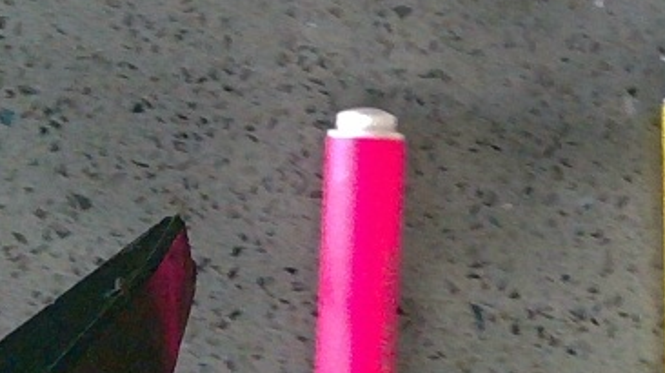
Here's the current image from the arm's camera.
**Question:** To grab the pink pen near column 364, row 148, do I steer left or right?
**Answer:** left

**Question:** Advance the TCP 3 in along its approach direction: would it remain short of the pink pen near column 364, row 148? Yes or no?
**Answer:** No

